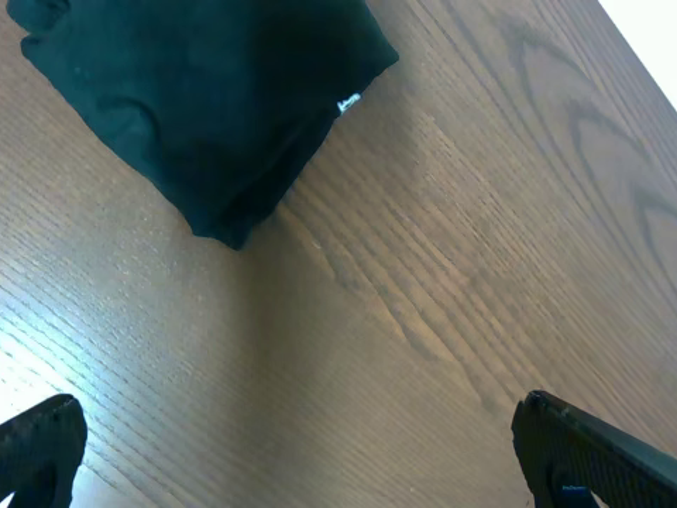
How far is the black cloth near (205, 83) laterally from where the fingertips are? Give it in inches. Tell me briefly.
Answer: Roughly 2.1 inches left for the black cloth.
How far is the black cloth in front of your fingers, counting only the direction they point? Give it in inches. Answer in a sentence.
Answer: I'd say 7.8 inches.
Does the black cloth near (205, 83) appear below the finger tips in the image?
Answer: No.
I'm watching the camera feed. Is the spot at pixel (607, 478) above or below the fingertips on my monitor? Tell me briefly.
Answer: In the photo, the spot at pixel (607, 478) is below the fingertips.
